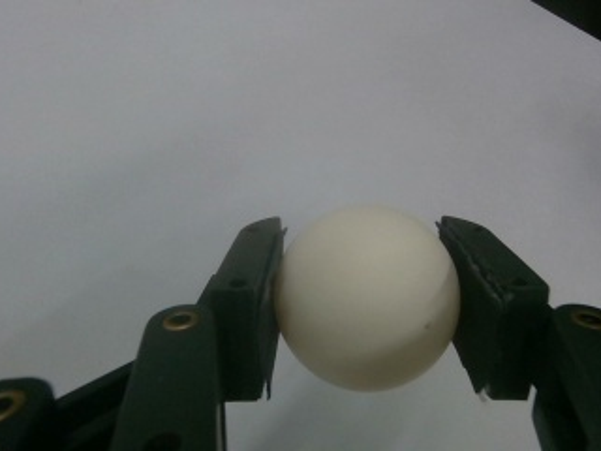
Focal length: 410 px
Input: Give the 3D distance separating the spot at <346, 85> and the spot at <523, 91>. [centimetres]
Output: approx. 15.2 centimetres
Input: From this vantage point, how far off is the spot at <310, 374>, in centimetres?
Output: approx. 15.6 centimetres
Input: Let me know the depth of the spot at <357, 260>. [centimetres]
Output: approx. 6.7 centimetres
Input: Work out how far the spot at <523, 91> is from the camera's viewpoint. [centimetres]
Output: approx. 31.2 centimetres
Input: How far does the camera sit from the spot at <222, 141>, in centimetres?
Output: approx. 21.7 centimetres
